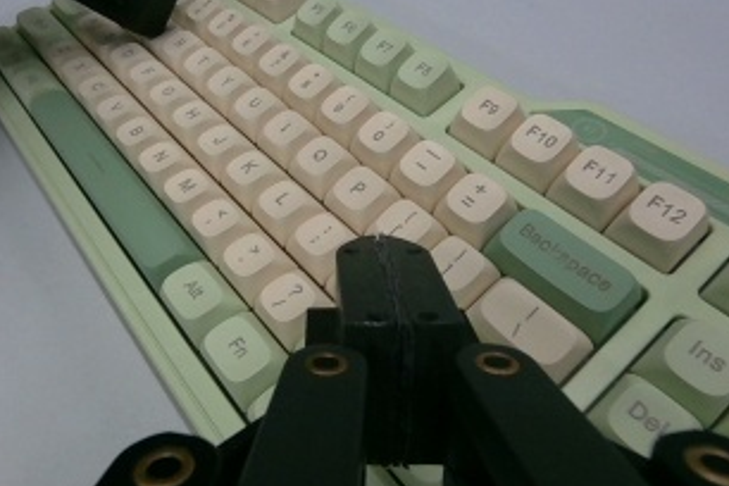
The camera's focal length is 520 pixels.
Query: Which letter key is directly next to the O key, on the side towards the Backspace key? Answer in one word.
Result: P
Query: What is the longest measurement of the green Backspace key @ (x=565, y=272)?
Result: approximately 36 mm
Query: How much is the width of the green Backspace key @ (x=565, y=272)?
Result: approximately 17 mm
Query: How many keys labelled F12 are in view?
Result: There is one key labelled F12.
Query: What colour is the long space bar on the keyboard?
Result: Muted green
